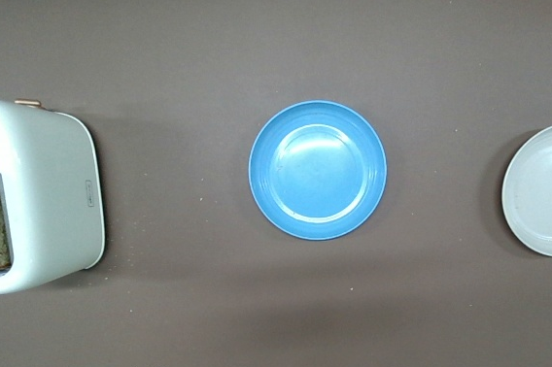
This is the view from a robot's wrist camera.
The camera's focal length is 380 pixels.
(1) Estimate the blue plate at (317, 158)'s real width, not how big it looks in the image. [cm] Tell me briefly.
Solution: Close to 19.9 centimetres.
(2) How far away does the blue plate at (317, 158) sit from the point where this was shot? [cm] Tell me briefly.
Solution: 55.7 centimetres.
